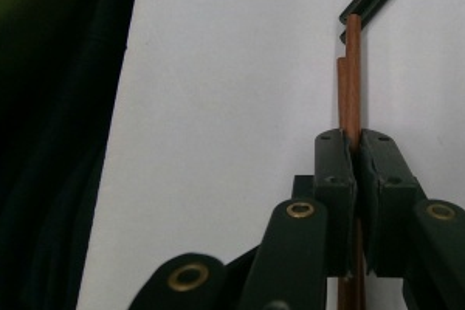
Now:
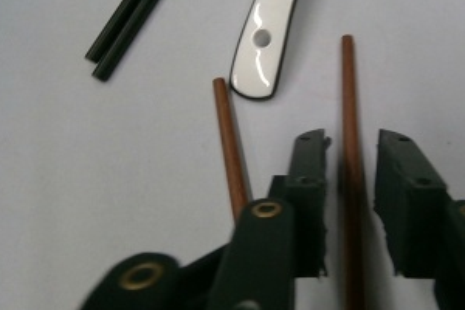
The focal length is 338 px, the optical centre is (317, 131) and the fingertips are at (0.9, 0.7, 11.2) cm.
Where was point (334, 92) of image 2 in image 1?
out of view
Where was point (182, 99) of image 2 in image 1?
[424, 84]
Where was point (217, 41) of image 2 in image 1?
out of view
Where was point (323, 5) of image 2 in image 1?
out of view
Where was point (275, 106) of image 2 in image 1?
out of view
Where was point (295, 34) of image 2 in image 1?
out of view
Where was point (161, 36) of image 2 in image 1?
[412, 10]
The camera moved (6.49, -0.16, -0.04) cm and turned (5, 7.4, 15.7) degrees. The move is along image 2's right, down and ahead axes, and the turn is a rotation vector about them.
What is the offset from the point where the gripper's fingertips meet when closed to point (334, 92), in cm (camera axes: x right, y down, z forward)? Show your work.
Same point in image 1: out of view, so can't triangulate
Depth by eye ≈ 12.0 cm
Right of the camera = (x − centre x) × depth / focal length = (334 − 317) × 12.0 / 338 = 0.6 cm
Down from the camera = (y − centre y) × depth / focal length = (92 − 131) × 12.0 / 338 = -1.4 cm
From the fingertips = (right, down, depth) − fingertips = (0.6, -1.4, 12.0) − (0.9, 0.7, 11.2) = (-0.3, -2.1, 0.8) cm
If I closed now, would that point be between the fingertips? maybe
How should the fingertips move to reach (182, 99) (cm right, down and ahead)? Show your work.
Same point in image 1: (424, 84)
Lens distortion: small
Corrected for the turn = (424, 84) rotated by (-5, -7.4, -15.7) degrees = (365, 94)
Shift in x = 365 − 182 = 183 px
Pixels from centre = 365 − 317 = 48 px
Depth = (focal length × move right − pixels from centre × move ahead) / shift = (338 × 6.49 − 48 × (-0.04)) / 183 = (2193.62 − (-1.92)) / 183 = 2195.54 / 183 = 12.0 cm
Right of the camera = (x − centre x) × depth / focal length = (182 − 317) × 12.0 / 338 = -4.8 cm
Down from the camera = (y − centre y) × depth / focal length = (99 − 131) × 12.0 / 338 = -1.1 cm
From the fingertips = (right, down, depth) − fingertips = (-4.8, -1.1, 12.0) − (0.9, 0.7, 11.2) = (-5.7, -1.8, 0.8) cm
If I closed now, would that point be between the fingertips? no
